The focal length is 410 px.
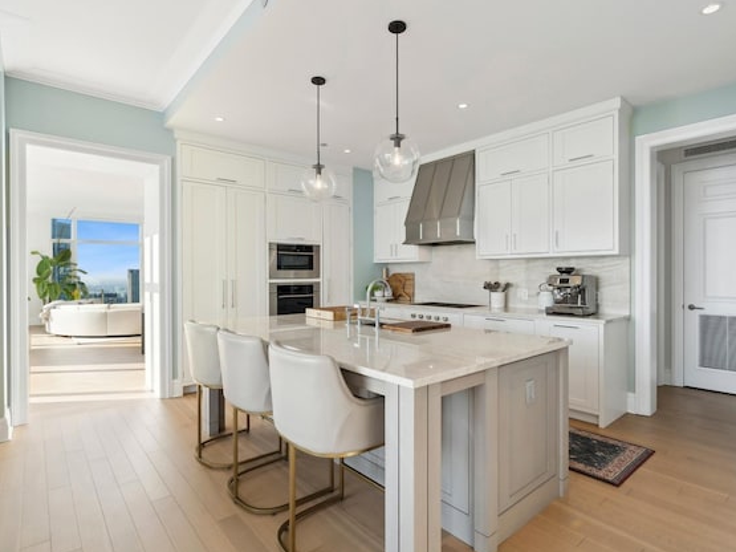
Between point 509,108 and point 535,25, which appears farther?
point 509,108

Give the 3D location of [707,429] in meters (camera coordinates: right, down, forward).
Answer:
(2.63, 1.19, 3.10)

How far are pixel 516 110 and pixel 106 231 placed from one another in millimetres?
10245

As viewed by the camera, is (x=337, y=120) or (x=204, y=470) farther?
(x=337, y=120)

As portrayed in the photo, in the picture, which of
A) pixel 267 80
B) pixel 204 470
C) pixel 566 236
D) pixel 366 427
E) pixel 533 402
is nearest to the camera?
pixel 366 427

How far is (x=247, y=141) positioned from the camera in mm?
4504

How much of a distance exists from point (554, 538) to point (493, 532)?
337mm

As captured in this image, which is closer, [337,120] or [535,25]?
[535,25]

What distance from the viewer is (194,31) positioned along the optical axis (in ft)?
9.59

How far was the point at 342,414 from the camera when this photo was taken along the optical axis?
5.33 ft

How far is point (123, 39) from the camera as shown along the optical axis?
3002 millimetres

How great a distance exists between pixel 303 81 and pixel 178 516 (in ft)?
9.40

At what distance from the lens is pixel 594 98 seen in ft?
10.8

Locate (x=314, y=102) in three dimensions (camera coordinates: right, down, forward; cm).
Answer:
(-44, -145, 346)

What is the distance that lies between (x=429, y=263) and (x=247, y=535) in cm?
398

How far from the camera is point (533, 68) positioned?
111 inches

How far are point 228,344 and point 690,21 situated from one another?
312cm

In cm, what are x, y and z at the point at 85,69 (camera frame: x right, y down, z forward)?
(-230, -168, 343)

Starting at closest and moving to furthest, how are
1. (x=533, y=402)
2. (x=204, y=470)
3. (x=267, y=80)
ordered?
(x=533, y=402) < (x=204, y=470) < (x=267, y=80)

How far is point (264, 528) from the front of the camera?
196cm

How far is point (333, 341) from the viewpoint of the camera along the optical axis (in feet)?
7.20

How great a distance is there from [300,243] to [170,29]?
2582mm

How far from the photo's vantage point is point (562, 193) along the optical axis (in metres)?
3.66
